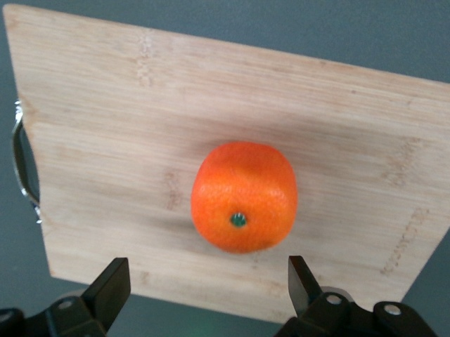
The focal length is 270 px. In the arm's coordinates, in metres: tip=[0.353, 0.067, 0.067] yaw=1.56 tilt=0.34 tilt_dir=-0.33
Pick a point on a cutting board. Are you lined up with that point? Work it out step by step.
Cutting board: pixel (127, 104)
Where the gripper would land: (222, 218)
Offset right in the image ≈ -0.062 m
Offset up in the image ≈ 0.091 m
Image right, in the arm's axes = (cos(yaw), sin(yaw)) = (cos(1.56), sin(1.56)) = (0.011, 1.000)
Image up, in the arm's axes = (-sin(yaw), cos(yaw)) = (-1.000, 0.011)
Move = offset right · image right + offset up · image up = -0.062 · (0.011, 1.000) + 0.091 · (-1.000, 0.011) = (-0.092, -0.061) m
Target = tip + move = (0.353, 0.067) + (-0.092, -0.061) = (0.261, 0.006) m
Length of the move = √((-0.092)² + (-0.061)²) = 0.110 m
Lined up (within 0.02 m)? 0.110 ≥ 0.02, so no
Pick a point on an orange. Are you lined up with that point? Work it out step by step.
Orange: pixel (244, 189)
Where the gripper would land: (222, 218)
Offset right in the image ≈ 0.020 m
Offset up in the image ≈ 0.053 m
Image right, in the arm's axes = (cos(yaw), sin(yaw)) = (cos(1.56), sin(1.56)) = (0.011, 1.000)
Image up, in the arm's axes = (-sin(yaw), cos(yaw)) = (-1.000, 0.011)
Move = offset right · image right + offset up · image up = 0.020 · (0.011, 1.000) + 0.053 · (-1.000, 0.011) = (-0.053, 0.021) m
Target = tip + move = (0.353, 0.067) + (-0.053, 0.021) = (0.300, 0.088) m
Length of the move = √((-0.053)² + 0.021²) = 0.057 m
Lined up (within 0.02 m)? 0.057 ≥ 0.02, so no
